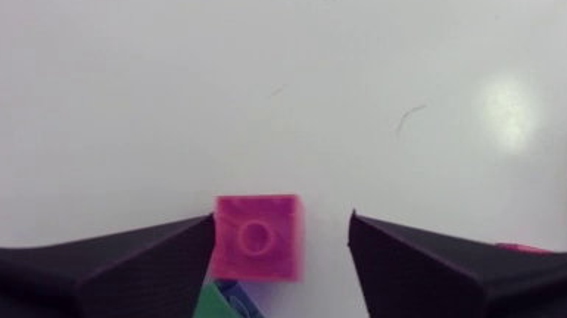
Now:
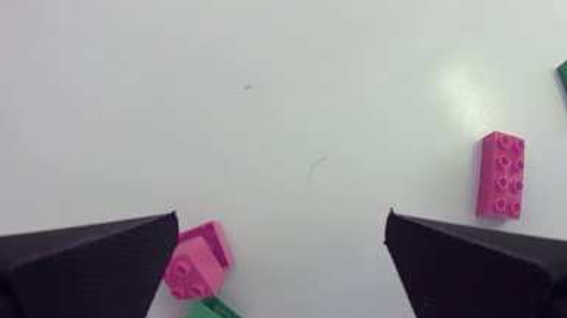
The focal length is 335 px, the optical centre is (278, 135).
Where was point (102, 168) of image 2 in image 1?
[108, 71]
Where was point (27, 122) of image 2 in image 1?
[33, 12]
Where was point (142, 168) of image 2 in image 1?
[163, 76]
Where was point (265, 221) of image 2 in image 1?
[331, 181]
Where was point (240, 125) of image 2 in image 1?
[315, 41]
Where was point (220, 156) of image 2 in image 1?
[279, 76]
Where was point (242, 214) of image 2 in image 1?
[298, 164]
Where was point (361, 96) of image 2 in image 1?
[474, 41]
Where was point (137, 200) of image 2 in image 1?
[146, 120]
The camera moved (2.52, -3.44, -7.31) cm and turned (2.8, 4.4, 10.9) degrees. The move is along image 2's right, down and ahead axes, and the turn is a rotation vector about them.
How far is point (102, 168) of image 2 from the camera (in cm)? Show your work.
Match in image 1: (108, 71)
Lens distortion: too large to triangulate
Depth ≈ 23.7 cm
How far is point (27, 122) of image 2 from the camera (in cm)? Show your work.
Match in image 1: (33, 12)
Lens distortion: too large to triangulate
Depth ≈ 25.2 cm
